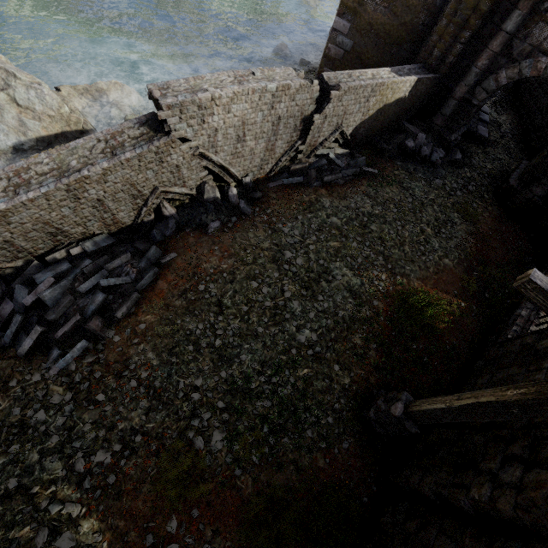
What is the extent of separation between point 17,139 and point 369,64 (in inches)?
547

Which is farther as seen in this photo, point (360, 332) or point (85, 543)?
point (360, 332)

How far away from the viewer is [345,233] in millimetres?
8641

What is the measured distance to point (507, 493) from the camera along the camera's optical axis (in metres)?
3.53

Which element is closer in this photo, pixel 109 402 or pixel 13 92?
pixel 109 402

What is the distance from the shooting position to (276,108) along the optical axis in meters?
7.42

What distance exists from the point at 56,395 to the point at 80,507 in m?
2.02

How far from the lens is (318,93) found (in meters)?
7.82

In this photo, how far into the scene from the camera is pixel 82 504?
4.77m

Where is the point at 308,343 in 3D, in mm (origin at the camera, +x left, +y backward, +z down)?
(-856, -6762, 1722)

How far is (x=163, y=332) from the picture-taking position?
634 centimetres

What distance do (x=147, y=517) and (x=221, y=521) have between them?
1296 millimetres

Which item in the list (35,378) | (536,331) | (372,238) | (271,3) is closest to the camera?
(35,378)

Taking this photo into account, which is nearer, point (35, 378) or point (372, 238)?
point (35, 378)

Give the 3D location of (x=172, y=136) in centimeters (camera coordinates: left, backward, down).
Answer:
(232, -627, -315)

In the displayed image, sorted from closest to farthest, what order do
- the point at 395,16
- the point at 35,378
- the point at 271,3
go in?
the point at 35,378
the point at 395,16
the point at 271,3

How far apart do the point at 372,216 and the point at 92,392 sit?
29.6ft

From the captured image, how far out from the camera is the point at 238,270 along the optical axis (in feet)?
24.2

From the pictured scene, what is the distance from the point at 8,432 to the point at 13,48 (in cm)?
2007

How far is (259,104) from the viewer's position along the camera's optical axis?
23.1 feet

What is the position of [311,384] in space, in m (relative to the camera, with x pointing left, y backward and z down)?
(-0.87, -6.37, 2.58)

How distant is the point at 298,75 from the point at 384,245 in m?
5.57

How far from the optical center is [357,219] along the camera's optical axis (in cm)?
901
